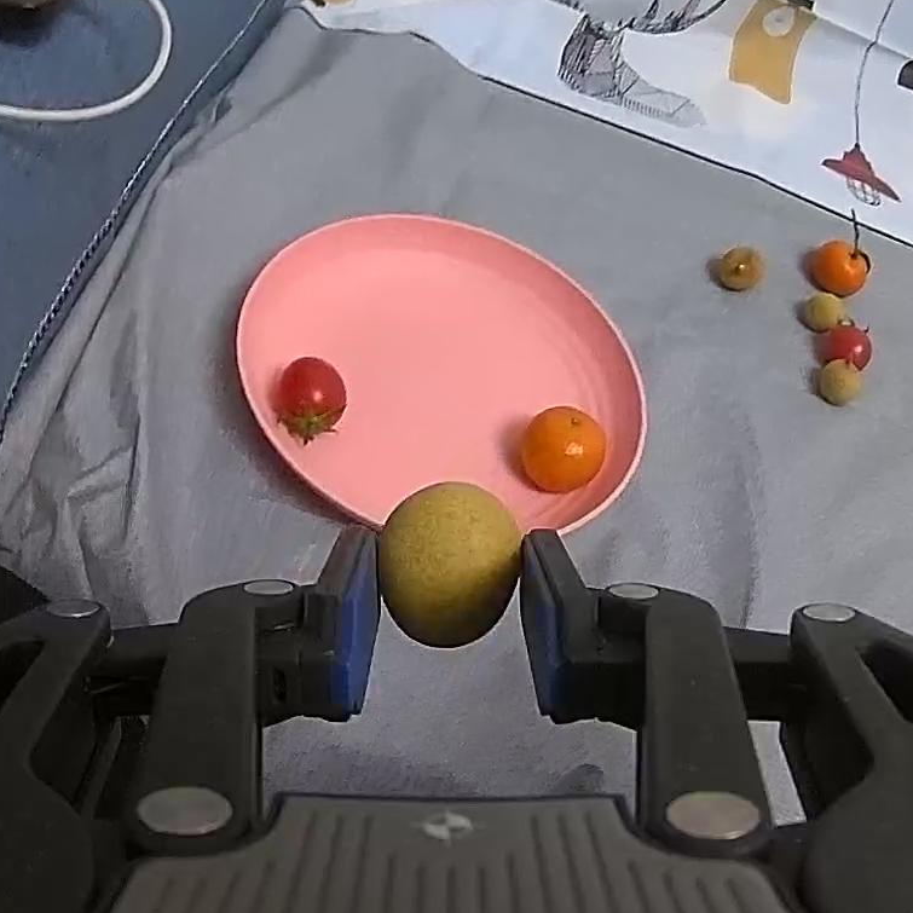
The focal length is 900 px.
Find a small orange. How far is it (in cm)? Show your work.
Location: (562, 449)
Edges: (516, 447), (610, 453)
Apparent size = sqrt((610 - 516)^2 + (453 - 447)^2) = 94 px
Real size ≈ 4.3 cm
Distance = focal length * real size / apparent size = 900 * 4.3 / 94 = 41.2 cm
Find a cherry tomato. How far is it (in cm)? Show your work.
Location: (310, 393)
Edges: (282, 372), (336, 426)
Apparent size = sqrt((336 - 282)^2 + (426 - 372)^2) = 76 px
Real size ≈ 3.3 cm
Distance = focal length * real size / apparent size = 900 * 3.3 / 76 = 39.1 cm
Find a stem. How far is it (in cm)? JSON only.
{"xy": [855, 243], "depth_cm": 63.8}
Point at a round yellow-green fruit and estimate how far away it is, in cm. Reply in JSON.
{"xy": [448, 556], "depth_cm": 13.2}
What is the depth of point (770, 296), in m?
0.567
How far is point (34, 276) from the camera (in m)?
0.328
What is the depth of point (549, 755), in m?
0.327
